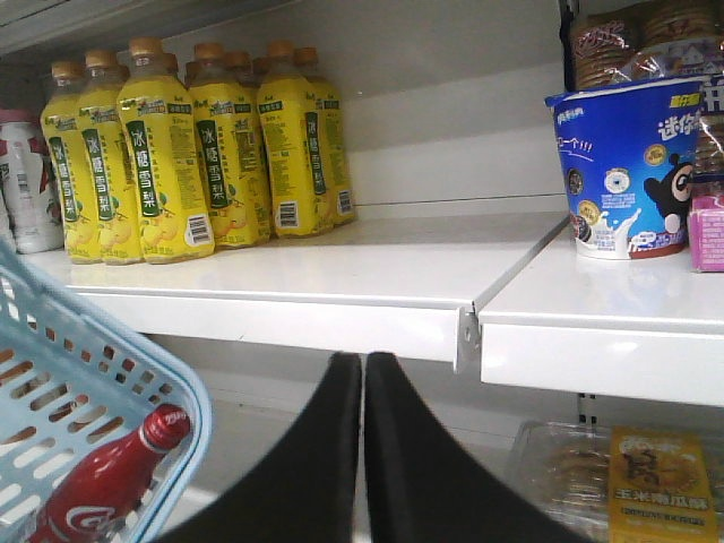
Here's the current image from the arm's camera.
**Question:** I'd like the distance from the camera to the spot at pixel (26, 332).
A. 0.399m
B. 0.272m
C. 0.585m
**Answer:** A. 0.399m

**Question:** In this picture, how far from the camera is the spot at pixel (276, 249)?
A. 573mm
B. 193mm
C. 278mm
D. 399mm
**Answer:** A. 573mm

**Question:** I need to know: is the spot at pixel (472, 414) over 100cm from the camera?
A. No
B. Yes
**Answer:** A. No

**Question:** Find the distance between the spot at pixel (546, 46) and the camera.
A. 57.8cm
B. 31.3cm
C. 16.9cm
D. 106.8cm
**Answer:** A. 57.8cm

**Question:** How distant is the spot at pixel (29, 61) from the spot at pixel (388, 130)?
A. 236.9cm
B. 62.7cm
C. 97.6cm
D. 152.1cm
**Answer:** B. 62.7cm

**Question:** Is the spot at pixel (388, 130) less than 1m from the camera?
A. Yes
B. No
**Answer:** A. Yes

